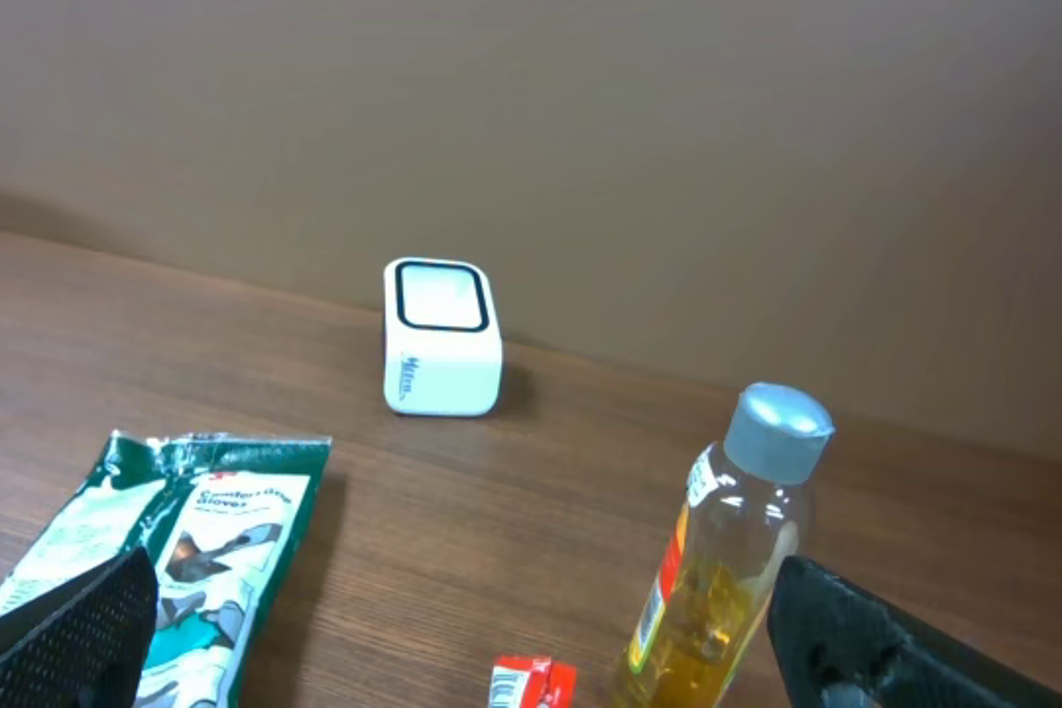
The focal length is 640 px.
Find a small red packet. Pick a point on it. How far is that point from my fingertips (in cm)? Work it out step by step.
Where the fingertips would meet: at (462, 586), depth ≈ 9.5 cm
Small red packet: at (533, 681), depth ≈ 24.9 cm
Forward = object depth - fingertip depth = 24.9 - 9.5 = 15.4 cm
Right of the fingertips ≈ 2.8 cm
Down from the fingertips ≈ 9.4 cm
Straight-line distance = sqrt(forward^2 + right^2 + down^2) = sqrt(15.4^2 + 2.8^2 + 9.4^2) = 18.3 cm
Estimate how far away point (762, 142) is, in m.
0.516
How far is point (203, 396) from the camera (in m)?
0.474
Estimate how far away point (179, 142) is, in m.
0.640
